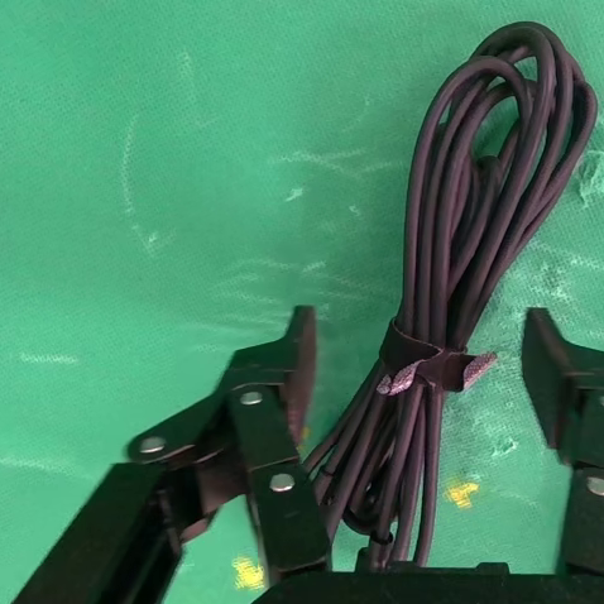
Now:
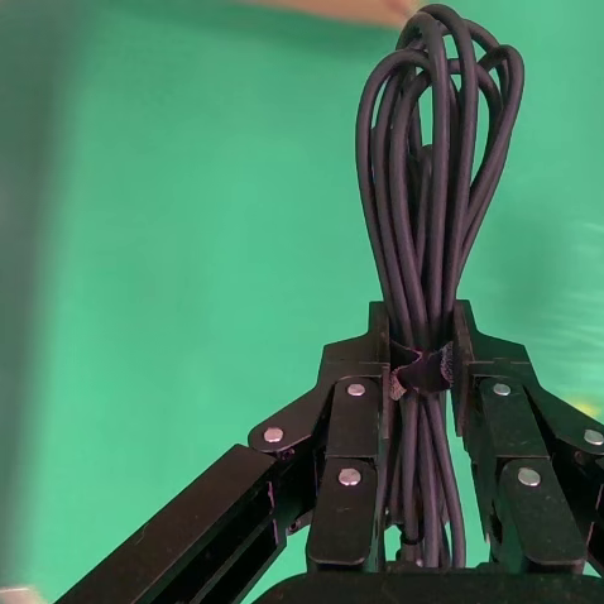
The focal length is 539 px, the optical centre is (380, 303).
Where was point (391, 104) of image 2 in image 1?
moved
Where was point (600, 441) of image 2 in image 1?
on the gripper
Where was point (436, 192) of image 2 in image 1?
moved
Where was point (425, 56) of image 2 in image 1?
moved
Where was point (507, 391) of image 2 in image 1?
on the gripper
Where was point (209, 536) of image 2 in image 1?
on the gripper
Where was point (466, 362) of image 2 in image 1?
on the gripper
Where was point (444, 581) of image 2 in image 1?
on the gripper
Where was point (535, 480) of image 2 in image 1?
on the gripper
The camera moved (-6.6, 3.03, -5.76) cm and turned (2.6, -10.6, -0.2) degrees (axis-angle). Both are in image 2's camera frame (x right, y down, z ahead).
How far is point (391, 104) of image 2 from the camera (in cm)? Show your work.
Match in image 1: it moved, so can't triangulate
Estimated depth ≈ 13.8 cm
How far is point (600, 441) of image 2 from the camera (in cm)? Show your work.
Match in image 1: it moves with the camera, so can't triangulate
Estimated depth ≈ 10.5 cm
